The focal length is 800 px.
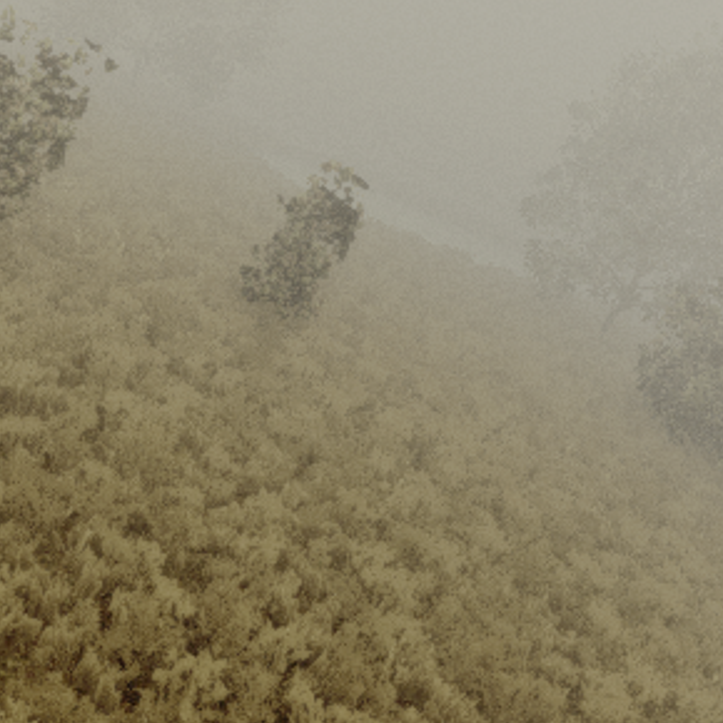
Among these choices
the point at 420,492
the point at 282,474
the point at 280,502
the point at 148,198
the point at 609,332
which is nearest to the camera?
the point at 280,502

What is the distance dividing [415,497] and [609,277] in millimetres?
29443

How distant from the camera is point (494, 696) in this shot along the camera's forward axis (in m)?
8.23

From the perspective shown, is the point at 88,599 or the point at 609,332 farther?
the point at 609,332

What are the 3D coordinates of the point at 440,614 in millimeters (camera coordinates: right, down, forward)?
(803, 2632, 8940)

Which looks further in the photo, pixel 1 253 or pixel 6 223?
pixel 6 223

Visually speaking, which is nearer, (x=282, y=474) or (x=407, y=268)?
(x=282, y=474)

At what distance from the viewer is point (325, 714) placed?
6797 millimetres

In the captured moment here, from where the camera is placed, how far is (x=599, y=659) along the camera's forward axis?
33.1 feet

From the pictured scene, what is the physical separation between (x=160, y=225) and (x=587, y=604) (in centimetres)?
1283

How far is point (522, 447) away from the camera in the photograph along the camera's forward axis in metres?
15.5

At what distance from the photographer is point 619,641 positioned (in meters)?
10.2

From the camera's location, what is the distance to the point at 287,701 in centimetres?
724

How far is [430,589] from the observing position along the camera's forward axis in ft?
33.3

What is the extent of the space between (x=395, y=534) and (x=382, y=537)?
0.42m

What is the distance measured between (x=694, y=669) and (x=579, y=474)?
221 inches

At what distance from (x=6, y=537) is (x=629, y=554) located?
33.8 ft

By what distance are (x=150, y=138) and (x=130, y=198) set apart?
11.7m

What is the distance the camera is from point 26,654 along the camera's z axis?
632 centimetres

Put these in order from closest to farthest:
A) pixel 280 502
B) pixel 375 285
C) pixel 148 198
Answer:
pixel 280 502
pixel 148 198
pixel 375 285
